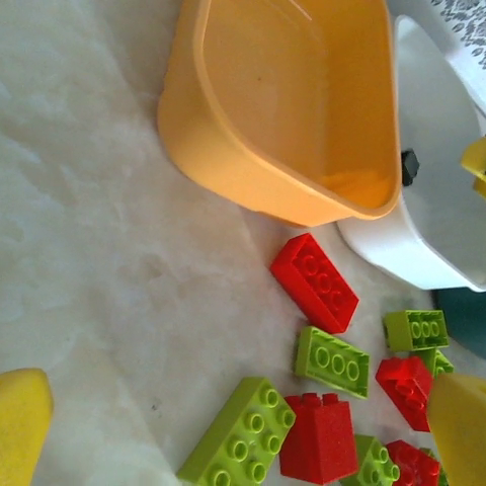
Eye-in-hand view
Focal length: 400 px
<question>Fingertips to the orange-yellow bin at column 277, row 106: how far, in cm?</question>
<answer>Approximately 25.7 cm</answer>
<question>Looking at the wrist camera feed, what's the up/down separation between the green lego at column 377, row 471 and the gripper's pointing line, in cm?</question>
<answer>Down by 16.3 cm</answer>
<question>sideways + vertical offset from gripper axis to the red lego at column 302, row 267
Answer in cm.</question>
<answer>Right by 4.0 cm; down by 5.3 cm</answer>
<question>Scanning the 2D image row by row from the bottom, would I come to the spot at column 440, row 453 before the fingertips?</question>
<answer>Yes</answer>
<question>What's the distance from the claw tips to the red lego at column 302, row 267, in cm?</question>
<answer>Approximately 16.9 cm</answer>
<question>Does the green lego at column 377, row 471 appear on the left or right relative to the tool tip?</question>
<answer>Right</answer>
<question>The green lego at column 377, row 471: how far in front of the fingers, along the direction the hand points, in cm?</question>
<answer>Approximately 9.2 cm</answer>
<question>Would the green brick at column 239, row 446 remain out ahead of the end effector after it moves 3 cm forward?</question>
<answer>Yes</answer>
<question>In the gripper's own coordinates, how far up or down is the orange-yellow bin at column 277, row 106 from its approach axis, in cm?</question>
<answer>Up by 3.4 cm</answer>
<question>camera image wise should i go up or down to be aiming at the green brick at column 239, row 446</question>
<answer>Down</answer>
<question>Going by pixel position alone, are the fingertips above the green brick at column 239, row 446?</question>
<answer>Yes</answer>
